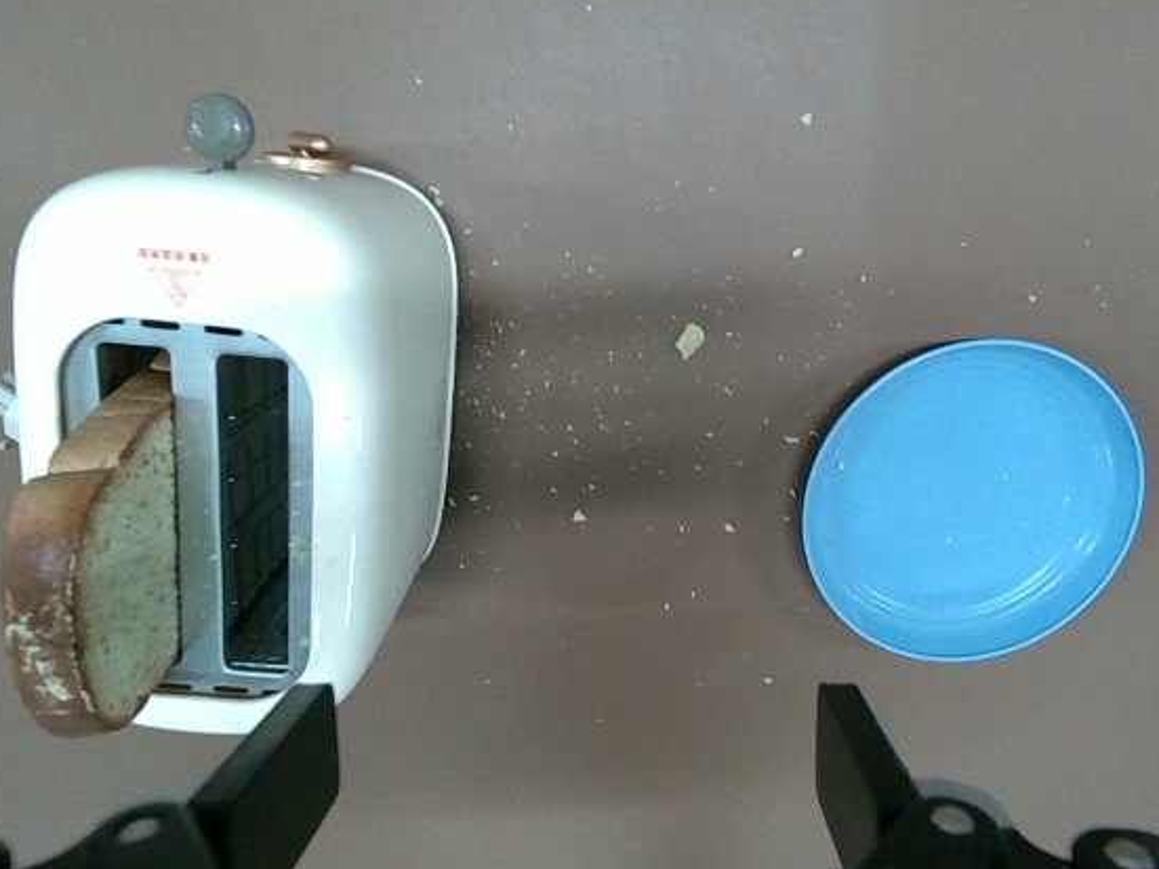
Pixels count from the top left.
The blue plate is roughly 19.6 centimeters across.
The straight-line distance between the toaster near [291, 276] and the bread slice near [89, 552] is 10.6 centimeters.
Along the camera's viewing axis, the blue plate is 48.3 centimeters out.
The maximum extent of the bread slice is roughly 10.0 centimeters.
